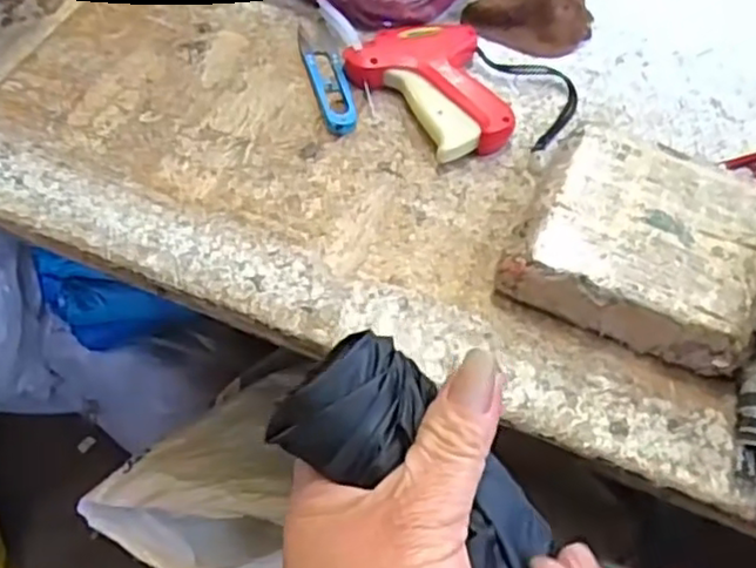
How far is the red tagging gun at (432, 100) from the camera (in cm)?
54.9
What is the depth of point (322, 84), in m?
0.557
